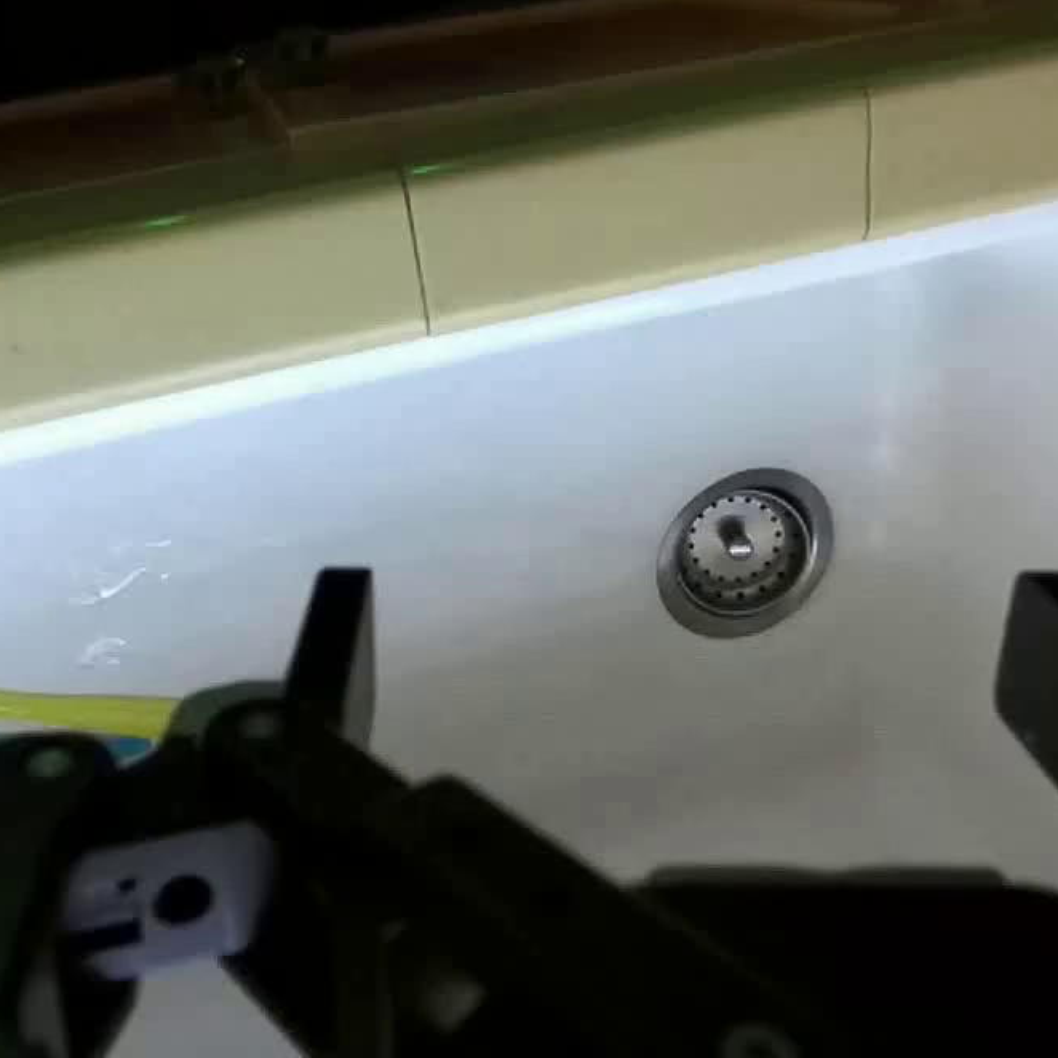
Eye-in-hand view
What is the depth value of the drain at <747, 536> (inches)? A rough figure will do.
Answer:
27
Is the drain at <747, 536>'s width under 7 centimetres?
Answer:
No.
